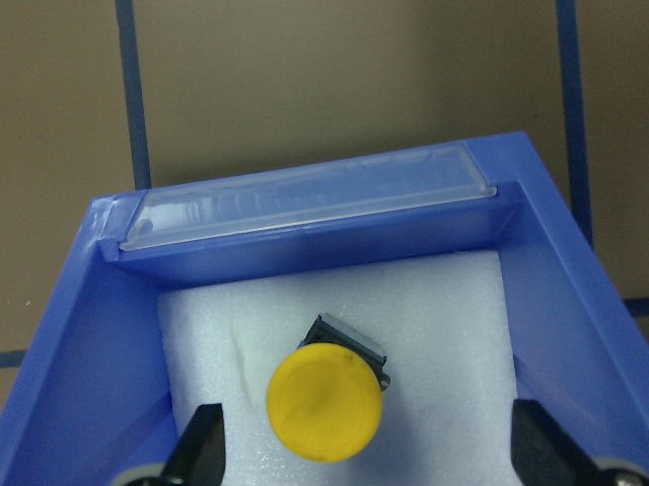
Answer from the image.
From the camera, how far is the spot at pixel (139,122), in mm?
Roughly 265 mm from the viewpoint.
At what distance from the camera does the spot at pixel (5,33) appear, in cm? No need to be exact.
27 cm.
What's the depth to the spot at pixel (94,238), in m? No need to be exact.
It's about 0.20 m away.
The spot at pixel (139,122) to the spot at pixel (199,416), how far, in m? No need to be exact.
Around 0.19 m, point to point.
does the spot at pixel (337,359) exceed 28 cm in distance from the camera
No
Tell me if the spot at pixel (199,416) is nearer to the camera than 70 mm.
No
